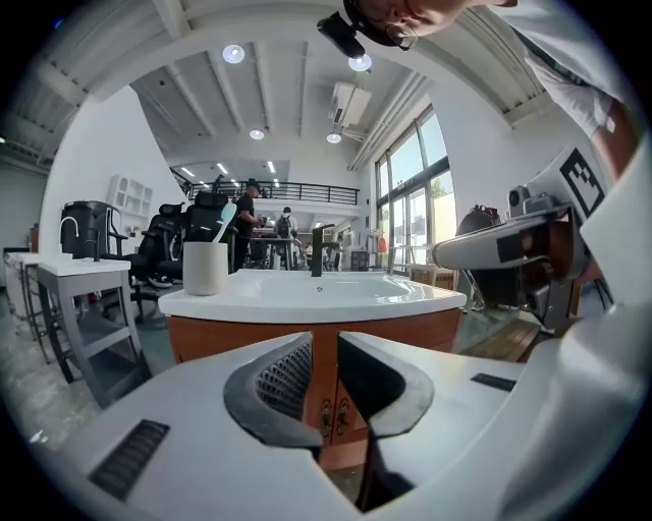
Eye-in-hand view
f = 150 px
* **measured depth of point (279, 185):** 612 cm
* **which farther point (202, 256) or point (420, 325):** point (420, 325)
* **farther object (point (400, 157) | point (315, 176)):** point (315, 176)
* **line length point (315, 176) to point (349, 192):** 170 cm
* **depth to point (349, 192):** 653 cm
